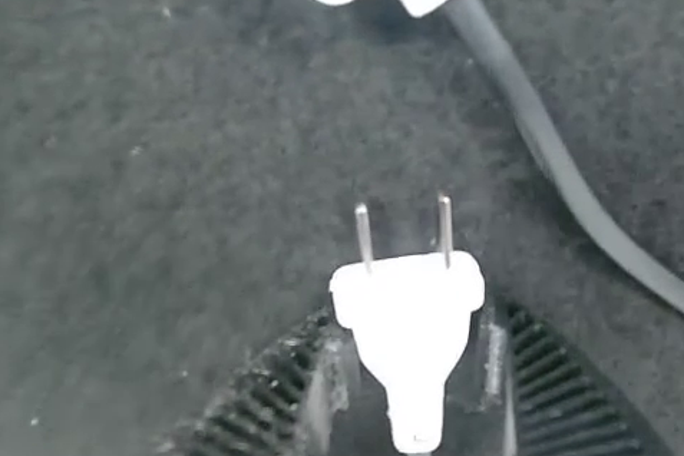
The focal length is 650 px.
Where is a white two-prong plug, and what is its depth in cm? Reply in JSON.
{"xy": [407, 306], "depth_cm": 10.6}
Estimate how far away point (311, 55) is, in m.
0.095
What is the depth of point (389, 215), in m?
0.107
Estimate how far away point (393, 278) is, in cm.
10.8
